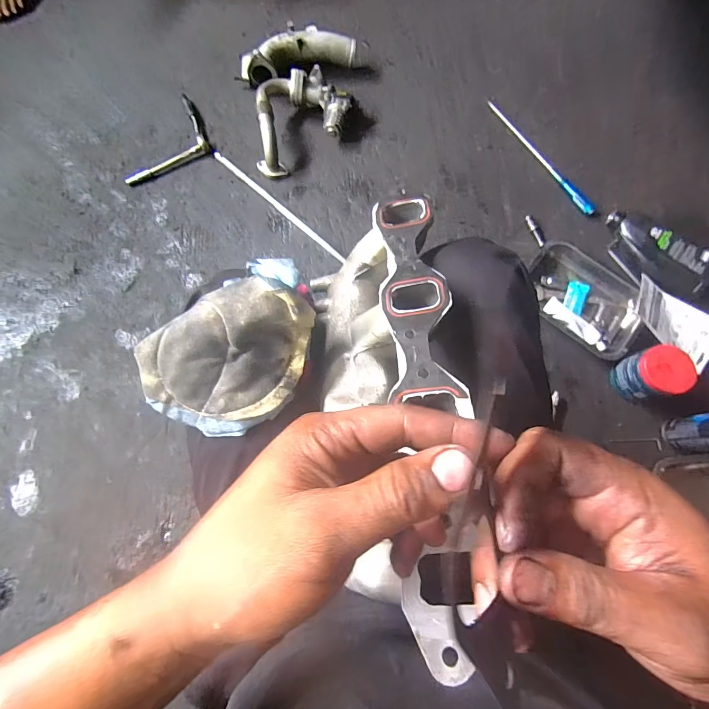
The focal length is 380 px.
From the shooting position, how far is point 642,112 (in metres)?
0.95

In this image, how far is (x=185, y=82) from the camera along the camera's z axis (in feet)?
3.40

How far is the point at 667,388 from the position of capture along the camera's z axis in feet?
2.24

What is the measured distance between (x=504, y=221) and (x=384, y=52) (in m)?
0.61

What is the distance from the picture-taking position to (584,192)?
92.4 centimetres

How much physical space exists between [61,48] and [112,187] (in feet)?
1.72

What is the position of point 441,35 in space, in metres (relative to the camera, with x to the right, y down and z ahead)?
(0.242, -0.883, 1.052)

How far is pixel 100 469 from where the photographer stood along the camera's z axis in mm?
794

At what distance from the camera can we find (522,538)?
5.95 inches

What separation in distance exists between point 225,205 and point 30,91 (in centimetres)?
68.4

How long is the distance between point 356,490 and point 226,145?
3.482 ft

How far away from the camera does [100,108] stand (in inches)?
40.41

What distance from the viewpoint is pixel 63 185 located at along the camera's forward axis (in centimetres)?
96.5

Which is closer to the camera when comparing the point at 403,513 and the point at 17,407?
the point at 403,513

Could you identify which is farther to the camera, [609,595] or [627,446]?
[627,446]

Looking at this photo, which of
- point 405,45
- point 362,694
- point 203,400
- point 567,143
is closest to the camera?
point 362,694

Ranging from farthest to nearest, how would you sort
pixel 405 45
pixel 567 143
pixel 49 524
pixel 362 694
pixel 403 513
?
1. pixel 405 45
2. pixel 567 143
3. pixel 49 524
4. pixel 362 694
5. pixel 403 513

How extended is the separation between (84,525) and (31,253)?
0.65 meters

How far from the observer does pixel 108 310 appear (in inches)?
34.28

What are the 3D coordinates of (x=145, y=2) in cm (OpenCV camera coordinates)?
(-62.0, -104.2, 112.7)

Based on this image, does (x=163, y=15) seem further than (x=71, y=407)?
Yes

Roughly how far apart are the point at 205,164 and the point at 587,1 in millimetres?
1114

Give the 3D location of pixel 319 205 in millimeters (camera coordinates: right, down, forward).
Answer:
(-84, -361, 922)
